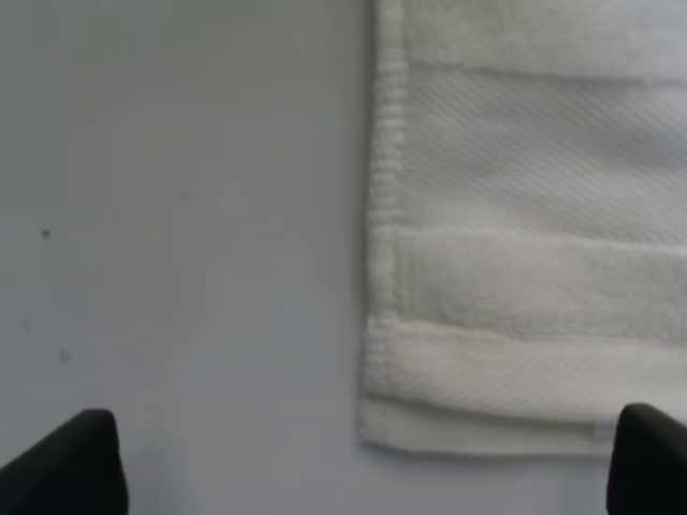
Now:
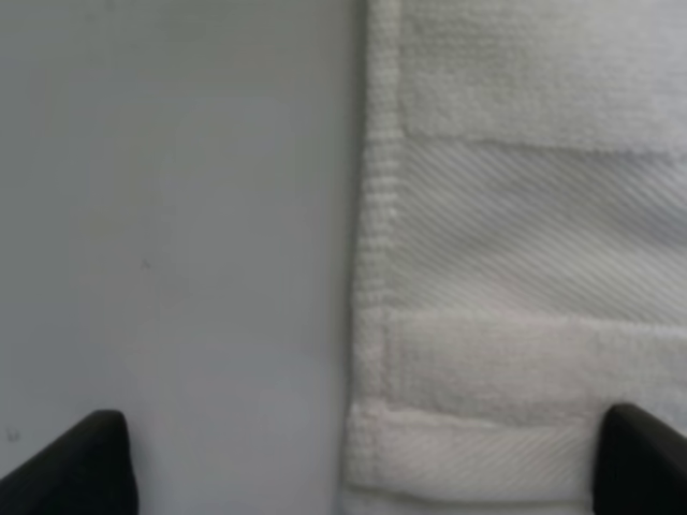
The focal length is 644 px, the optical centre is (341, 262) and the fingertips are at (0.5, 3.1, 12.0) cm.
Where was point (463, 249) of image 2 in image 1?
[463, 172]
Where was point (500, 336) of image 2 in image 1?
[500, 251]
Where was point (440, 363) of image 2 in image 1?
[446, 275]
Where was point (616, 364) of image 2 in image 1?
[609, 280]
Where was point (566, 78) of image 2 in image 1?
[549, 13]
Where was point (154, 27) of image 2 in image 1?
out of view
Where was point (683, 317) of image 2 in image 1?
[668, 235]
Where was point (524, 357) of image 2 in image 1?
[522, 271]
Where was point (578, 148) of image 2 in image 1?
[562, 75]
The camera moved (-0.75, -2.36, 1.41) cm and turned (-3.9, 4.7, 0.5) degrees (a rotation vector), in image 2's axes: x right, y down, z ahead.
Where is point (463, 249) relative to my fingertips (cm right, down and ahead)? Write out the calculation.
In image 1: (463, 172)
Lens distortion: small
With the camera's turn undone = (463, 172) rotated by (3.9, -4.7, -0.5) degrees = (409, 127)
Disparity in y = 127 - 249 = -122 px
Pixels from centre = 127 - 262 = -135 px
Depth = (focal length * move down - pixels from centre * move ahead) / disparity = (644 * (-2.36) - (-135) * 1.41) / (-122) = (-1519.84 - (-190.35)) / (-122) = -1329.49 / (-122) = 10.9 cm
Right of the camera = (x - centre x) * depth / focal length = (463 - 341) * 10.9 / 644 = 2.1 cm
Down from the camera = (y - centre y) * depth / focal length = (249 - 262) * 10.9 / 644 = -0.2 cm
From the fingertips = (right, down, depth) - fingertips = (2.1, -0.2, 10.9) - (0.5, 3.1, 12.0) = (1.6, -3.3, -1.1) cm
Between the fingers? no
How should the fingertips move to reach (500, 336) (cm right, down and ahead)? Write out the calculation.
In image 1: (500, 251)
Lens distortion: small
With the camera's turn undone = (500, 251) rotated by (3.9, -4.7, -0.5) degrees = (445, 206)
Disparity in y = 206 - 336 = -130 px
Pixels from centre = 206 - 262 = -56 px
Depth = (focal length * move down - pixels from centre * move ahead) / disparity = (644 * (-2.36) - (-56) * 1.41) / (-130) = (-1519.84 - (-78.96)) / (-130) = -1440.88 / (-130) = 11.1 cm
Right of the camera = (x - centre x) * depth / focal length = (500 - 341) * 11.1 / 644 = 2.7 cm
Down from the camera = (y - centre y) * depth / focal length = (336 - 262) * 11.1 / 644 = 1.3 cm
From the fingertips = (right, down, depth) - fingertips = (2.7, 1.3, 11.1) - (0.5, 3.1, 12.0) = (2.2, -1.8, -0.9) cm
Between the fingers? no
